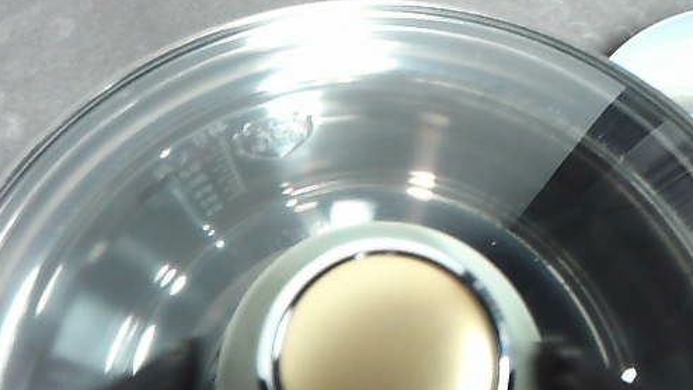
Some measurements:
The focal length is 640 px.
Prompt: Please report the distance between the fingertips and the lid at (299, 126). Report lengths in mm. No need to be exact.
Response: 111 millimetres

